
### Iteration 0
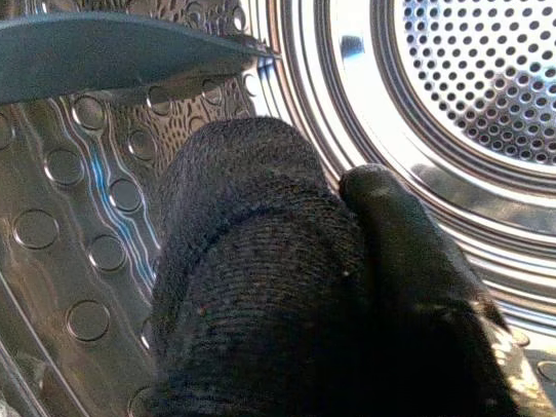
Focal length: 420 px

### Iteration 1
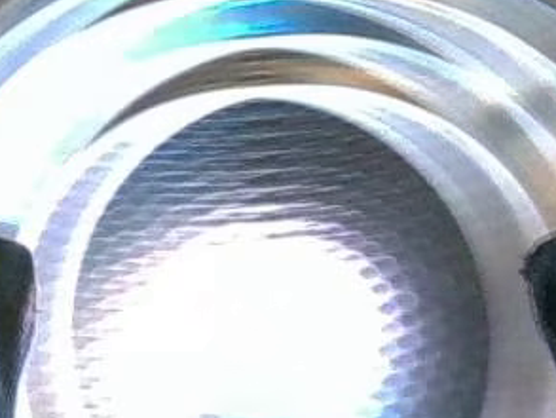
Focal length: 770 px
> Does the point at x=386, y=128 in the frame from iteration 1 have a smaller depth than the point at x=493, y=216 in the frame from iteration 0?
no
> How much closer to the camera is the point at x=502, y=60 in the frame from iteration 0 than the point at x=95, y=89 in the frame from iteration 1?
7.5 cm
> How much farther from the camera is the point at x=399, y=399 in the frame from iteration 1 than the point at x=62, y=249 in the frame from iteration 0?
24.8 cm
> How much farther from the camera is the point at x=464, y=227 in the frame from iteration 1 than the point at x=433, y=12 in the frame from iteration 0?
7.7 cm
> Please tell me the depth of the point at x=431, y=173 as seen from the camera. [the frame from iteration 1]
53.0 cm
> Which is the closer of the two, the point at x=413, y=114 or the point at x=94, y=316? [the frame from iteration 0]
the point at x=94, y=316
